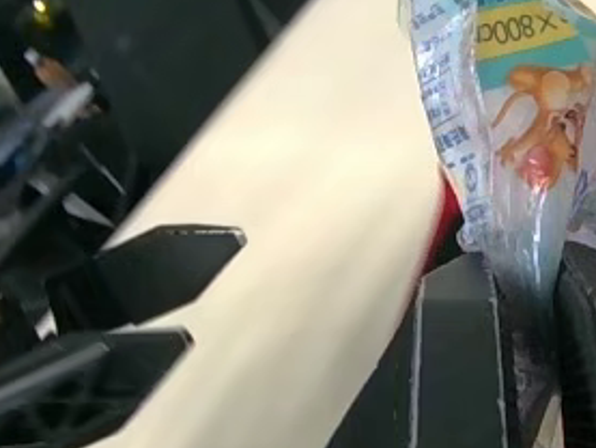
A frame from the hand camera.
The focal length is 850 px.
Order the point at (x=386, y=390) and the point at (x=250, y=410) by distance to the camera: which is closest?
A: the point at (x=386, y=390)
B: the point at (x=250, y=410)

A

Is it the point at (x=523, y=175) or the point at (x=381, y=278) that's closer to the camera?
A: the point at (x=381, y=278)
B: the point at (x=523, y=175)

B

What is the distance between the camera and the point at (x=526, y=238)?
A: 1.8 inches
B: 3.7 inches

B

Find the depth of the point at (x=373, y=261).
A: 6.3 inches
B: 15.3 inches
C: 9.8 inches

B

Tell me how far into the scene the point at (x=270, y=382) sits, measured from the camera.
A: 5.8 inches
B: 9.3 inches
C: 15.0 inches
D: 3.6 inches

C

In three-dimensional space, how far apart are the point at (x=386, y=390) and the point at (x=373, y=261)?
A: 8.8 inches
B: 6.2 inches
C: 18.1 inches
D: 12.7 inches

D

